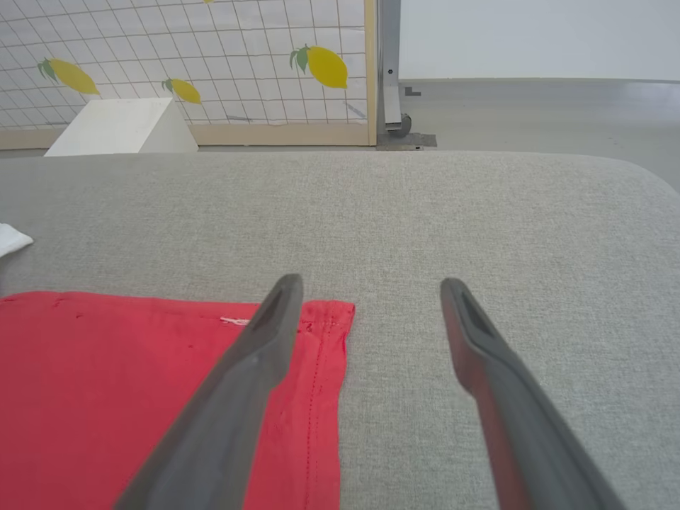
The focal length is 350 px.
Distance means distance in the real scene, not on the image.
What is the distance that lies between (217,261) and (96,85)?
0.853 meters

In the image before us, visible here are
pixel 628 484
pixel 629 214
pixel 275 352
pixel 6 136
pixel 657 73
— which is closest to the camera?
pixel 275 352

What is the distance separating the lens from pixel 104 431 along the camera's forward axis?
0.682 ft

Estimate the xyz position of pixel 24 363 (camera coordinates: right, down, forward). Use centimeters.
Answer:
(-21.0, 7.3, 23.6)

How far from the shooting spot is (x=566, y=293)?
241 mm

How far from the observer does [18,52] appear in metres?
0.786

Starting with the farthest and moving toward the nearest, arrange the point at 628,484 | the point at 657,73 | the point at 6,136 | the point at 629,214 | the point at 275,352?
1. the point at 6,136
2. the point at 657,73
3. the point at 629,214
4. the point at 628,484
5. the point at 275,352

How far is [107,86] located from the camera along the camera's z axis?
33.13 inches

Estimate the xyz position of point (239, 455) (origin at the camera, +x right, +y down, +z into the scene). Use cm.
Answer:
(-1.9, 3.8, 6.7)

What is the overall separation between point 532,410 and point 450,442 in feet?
0.499

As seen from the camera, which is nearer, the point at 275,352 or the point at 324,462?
the point at 275,352

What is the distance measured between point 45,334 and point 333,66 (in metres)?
0.714

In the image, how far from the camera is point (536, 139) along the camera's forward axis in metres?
0.886

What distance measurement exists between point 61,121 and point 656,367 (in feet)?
4.174

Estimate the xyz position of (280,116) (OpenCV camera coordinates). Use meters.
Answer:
(-0.146, -0.344, 0.872)

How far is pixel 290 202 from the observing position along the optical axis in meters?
0.315

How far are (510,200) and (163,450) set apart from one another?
12.34 inches

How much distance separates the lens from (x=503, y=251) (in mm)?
266

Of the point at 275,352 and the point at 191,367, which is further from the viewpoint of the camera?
the point at 191,367

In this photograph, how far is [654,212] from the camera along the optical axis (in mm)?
288

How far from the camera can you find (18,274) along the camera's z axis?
0.285m

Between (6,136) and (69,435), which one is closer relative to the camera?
(69,435)

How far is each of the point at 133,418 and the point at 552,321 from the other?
273mm
